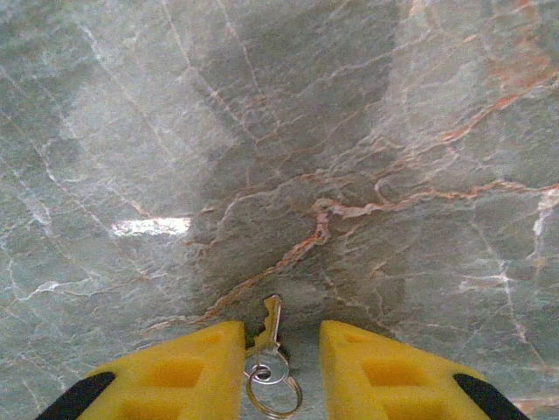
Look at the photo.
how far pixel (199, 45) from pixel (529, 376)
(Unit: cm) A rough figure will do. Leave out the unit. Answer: 12
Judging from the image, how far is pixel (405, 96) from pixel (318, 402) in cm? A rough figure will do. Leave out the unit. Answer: 9
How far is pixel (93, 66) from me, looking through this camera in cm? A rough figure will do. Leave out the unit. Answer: 7
